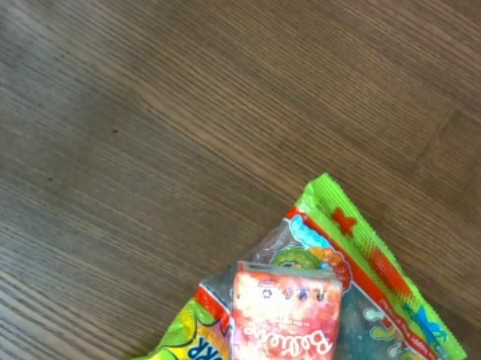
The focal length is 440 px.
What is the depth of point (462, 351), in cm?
25.9
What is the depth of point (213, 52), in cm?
24.4
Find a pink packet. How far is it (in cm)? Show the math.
Location: (286, 297)
Edges: (232, 331), (334, 344)
Size in pixels = √((334 - 232)² + (344 - 331)²) = 103 px
Physical size ≈ 5.1 cm
Depth = focal length × physical size / size in pixels = 440 × 5.1 / 103 = 21.8 cm
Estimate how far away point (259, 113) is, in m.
0.250
